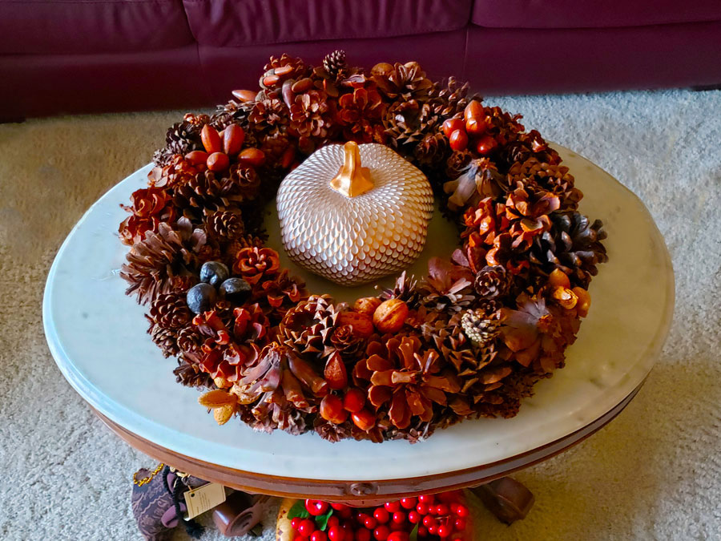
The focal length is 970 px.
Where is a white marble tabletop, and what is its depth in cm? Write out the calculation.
Location: (183, 426)
Opposite edges: (58, 364), (663, 340)
Apparent span = sqrt((663 - 58)**2 + (364 - 340)**2) = 605 px
Actual span ~ 64.2 cm
Depth = focal length * actual span / apparent span = 970 * 64.2 / 605 = 102.9 cm
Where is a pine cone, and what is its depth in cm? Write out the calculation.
Location: (405, 379)
Opposite edges: (367, 349), (444, 405)
Apparent span = sqrt((444 - 367)**2 + (405 - 349)**2) = 95 px
Actual span ~ 9.0 cm
Depth = focal length * actual span / apparent span = 970 * 9.0 / 95 = 91.9 cm
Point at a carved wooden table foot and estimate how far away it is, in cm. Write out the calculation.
Location: (505, 498)
Opposite edges: (473, 488), (530, 508)
Apparent span = sqrt((530 - 473)**2 + (508 - 488)**2) = 60 px
Actual span ~ 8.1 cm
Depth = focal length * actual span / apparent span = 970 * 8.1 / 60 = 130.9 cm
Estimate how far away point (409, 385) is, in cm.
91.2
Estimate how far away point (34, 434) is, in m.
1.44
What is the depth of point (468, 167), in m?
1.09
